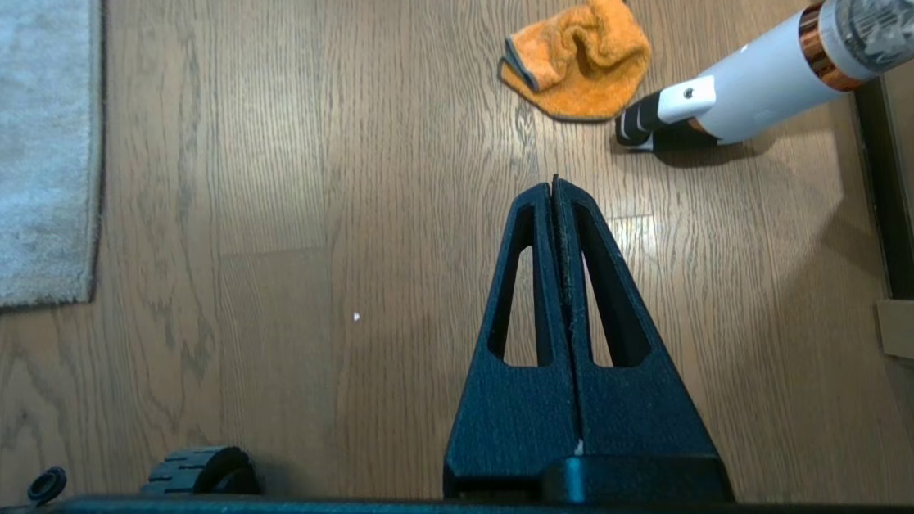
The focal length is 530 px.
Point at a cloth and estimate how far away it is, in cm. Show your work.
Location: (579, 54)
Opposite edges: (525, 99), (641, 27)
Size in pixels = √((641 - 525)² + (99 - 27)²) = 137 px
Real size ≈ 15.2 cm
Depth = focal length · real size / size in pixels = 530 · 15.2 / 137 = 58.8 cm
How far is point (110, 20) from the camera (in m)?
0.657
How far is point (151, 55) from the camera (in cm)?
65.0
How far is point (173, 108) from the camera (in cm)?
64.1
